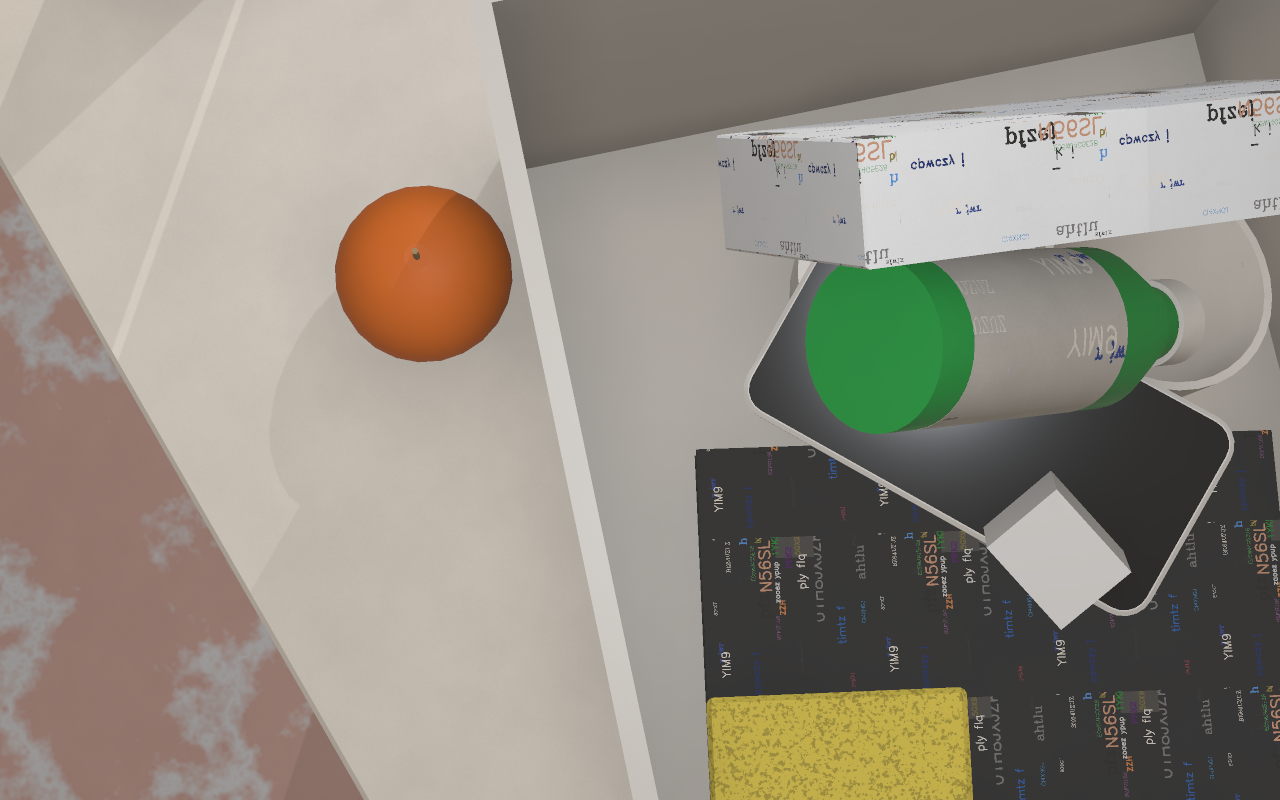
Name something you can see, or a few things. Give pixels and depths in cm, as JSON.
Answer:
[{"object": "block", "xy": [1056, 550], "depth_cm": 78.0}]

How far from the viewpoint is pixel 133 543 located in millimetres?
1872

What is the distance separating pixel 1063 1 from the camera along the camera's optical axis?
0.900 meters

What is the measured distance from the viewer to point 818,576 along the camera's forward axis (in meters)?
0.918

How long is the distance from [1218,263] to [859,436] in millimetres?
157

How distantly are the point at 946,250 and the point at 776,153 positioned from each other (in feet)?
0.219

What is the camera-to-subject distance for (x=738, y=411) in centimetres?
96.2

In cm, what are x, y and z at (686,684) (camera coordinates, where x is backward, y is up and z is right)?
(-94.5, -11.3, 1.8)

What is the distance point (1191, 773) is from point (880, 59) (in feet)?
0.981

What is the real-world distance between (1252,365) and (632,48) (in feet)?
0.987

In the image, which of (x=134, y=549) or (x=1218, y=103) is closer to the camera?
(x=1218, y=103)

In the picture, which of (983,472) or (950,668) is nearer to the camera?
(983,472)

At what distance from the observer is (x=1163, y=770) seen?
0.904 meters

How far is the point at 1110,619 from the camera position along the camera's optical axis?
3.008 feet

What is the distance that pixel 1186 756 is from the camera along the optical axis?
0.905m

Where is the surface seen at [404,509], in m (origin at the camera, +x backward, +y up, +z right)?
(-0.958, -0.044, -0.095)

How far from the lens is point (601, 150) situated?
0.973 metres

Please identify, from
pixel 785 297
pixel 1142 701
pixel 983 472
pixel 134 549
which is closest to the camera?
pixel 983 472
